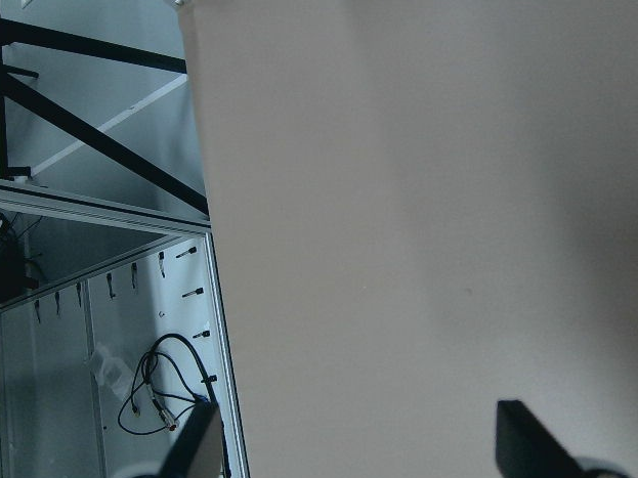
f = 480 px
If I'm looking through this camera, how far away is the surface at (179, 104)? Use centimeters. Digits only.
160
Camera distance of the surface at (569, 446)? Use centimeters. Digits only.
36
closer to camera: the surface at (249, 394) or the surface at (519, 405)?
surface at (519, 405)
